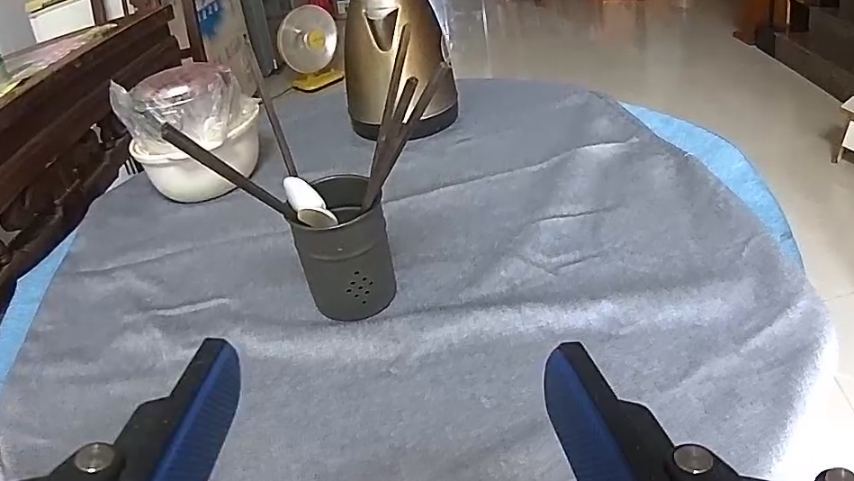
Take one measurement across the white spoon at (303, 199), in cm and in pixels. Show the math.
True size: about 4.8 cm
Endpoints: (288, 176), (323, 227)
Size in pixels = sqrt((323 - 288)^2 + (227 - 176)^2) = 62 px
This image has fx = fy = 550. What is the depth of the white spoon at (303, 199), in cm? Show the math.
Distance from the camera = focal length * true size / size in pixels = 550 * 4.8 / 62 = 42.6 cm
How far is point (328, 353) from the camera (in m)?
0.442
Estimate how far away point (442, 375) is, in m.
0.406
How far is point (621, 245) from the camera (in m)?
0.498
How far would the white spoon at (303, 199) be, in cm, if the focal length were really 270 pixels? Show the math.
Distance from the camera = focal length * true size / size in pixels = 270 * 4.8 / 62 = 20.9 cm
